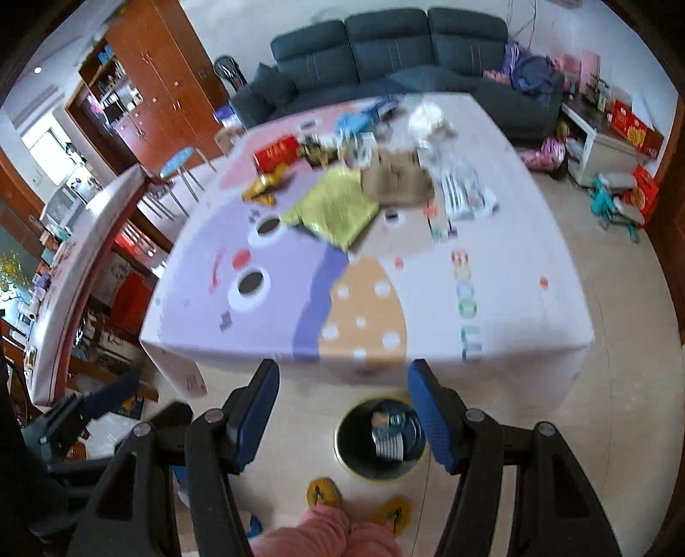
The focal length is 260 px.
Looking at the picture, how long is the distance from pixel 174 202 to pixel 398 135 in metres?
2.322

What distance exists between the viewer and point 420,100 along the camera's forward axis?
0.491m

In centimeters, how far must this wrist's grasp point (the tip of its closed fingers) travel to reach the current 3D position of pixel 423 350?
12.8

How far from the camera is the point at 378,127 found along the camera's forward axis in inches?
16.26

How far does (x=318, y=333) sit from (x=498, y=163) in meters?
0.377

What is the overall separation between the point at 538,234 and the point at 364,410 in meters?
0.634

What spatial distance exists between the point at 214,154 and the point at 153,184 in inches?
60.31

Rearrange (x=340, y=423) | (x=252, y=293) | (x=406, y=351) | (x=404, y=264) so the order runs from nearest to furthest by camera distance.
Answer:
1. (x=406, y=351)
2. (x=404, y=264)
3. (x=252, y=293)
4. (x=340, y=423)

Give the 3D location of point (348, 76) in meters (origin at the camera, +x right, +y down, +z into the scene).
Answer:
(0.035, -1.562, 1.384)

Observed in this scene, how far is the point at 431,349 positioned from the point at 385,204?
0.202 meters

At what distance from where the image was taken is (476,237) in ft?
0.905

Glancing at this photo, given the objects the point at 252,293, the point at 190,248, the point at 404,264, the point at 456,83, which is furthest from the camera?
the point at 456,83

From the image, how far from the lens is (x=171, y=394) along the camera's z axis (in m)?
1.040

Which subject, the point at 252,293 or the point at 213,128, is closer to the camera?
the point at 252,293

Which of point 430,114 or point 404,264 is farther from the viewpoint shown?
point 430,114

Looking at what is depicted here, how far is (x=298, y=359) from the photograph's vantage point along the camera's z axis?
0.875 feet

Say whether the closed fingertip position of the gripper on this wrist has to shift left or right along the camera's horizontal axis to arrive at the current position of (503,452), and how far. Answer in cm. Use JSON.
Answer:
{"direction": "right", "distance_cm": 4.7}

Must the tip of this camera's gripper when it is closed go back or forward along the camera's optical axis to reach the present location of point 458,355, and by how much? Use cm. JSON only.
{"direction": "forward", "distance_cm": 9.3}

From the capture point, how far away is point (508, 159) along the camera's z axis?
1.077 ft

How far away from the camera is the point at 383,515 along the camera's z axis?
0.590 metres

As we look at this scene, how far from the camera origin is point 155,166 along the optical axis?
7.164 feet

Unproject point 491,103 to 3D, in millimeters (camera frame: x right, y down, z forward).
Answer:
(792, -1023, 951)

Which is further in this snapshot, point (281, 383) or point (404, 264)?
point (281, 383)

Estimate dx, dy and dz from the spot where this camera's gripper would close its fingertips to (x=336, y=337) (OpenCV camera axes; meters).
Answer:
(-0.008, 0.006, 0.133)

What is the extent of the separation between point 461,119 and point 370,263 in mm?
411

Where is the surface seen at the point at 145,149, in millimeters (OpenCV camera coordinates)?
(-2205, -1625, 1944)

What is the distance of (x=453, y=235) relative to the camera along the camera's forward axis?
0.935 ft
